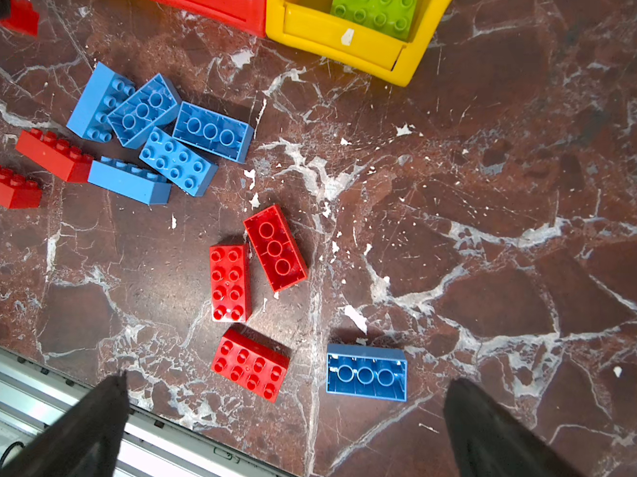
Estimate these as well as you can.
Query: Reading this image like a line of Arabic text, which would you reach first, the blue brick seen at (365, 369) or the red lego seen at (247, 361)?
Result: The blue brick
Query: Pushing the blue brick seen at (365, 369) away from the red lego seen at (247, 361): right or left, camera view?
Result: Right
